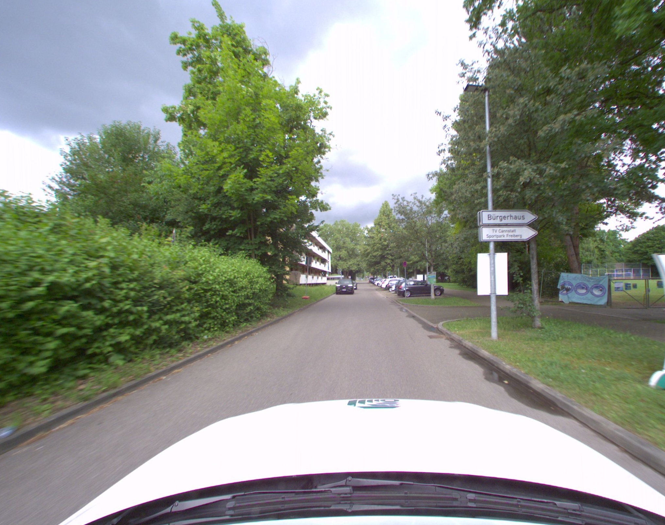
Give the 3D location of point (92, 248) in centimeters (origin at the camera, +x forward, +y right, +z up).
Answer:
(565, -384, 20)

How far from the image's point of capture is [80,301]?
5.10m

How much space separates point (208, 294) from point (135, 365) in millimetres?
2841

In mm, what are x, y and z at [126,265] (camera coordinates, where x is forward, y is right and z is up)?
(5916, -3489, -73)

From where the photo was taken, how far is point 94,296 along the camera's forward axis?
5.06 meters

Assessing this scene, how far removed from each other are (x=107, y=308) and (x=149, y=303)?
66.2 inches

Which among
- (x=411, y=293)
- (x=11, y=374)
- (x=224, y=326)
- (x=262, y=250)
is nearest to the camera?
(x=11, y=374)

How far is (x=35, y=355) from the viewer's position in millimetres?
4257

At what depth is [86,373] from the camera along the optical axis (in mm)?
4753

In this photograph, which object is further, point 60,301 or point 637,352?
point 637,352

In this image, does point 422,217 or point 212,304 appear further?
point 422,217

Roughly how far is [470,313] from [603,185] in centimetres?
837

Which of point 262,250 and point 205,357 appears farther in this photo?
point 262,250

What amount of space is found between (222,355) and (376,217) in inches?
1685

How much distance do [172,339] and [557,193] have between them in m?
9.35

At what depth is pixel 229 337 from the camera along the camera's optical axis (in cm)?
837

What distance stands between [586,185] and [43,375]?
10107 millimetres

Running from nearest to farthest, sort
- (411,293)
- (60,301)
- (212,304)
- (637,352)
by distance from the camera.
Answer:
(60,301)
(637,352)
(212,304)
(411,293)

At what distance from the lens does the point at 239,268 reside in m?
11.2

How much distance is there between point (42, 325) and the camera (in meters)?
4.26

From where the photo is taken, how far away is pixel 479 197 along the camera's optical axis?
25.8 ft

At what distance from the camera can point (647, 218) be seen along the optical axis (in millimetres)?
18491

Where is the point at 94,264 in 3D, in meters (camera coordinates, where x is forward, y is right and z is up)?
(5.33, -3.59, -0.05)
